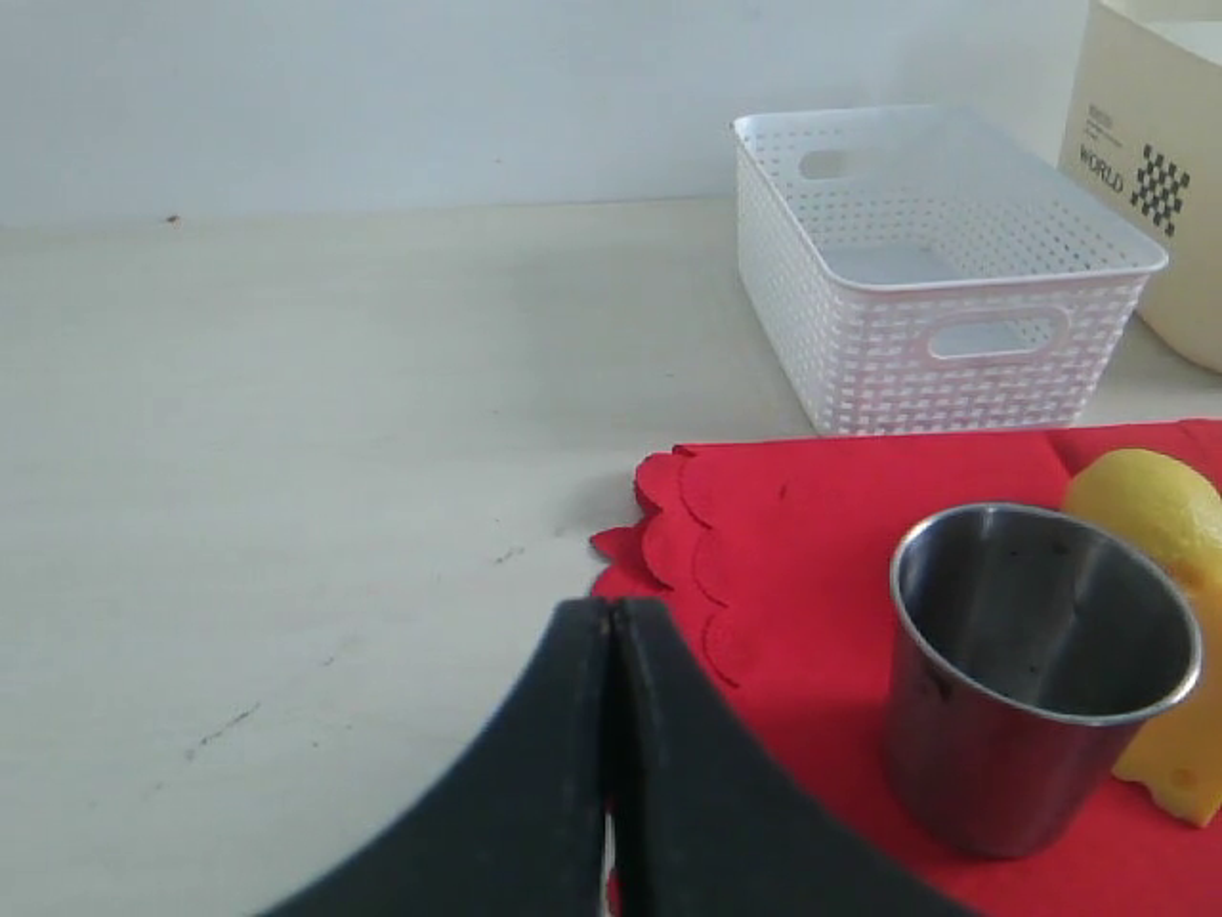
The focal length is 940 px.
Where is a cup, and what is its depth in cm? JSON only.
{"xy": [1045, 639], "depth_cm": 29.2}
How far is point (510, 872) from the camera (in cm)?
6.3
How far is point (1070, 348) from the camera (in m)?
0.415
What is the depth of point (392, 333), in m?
0.531
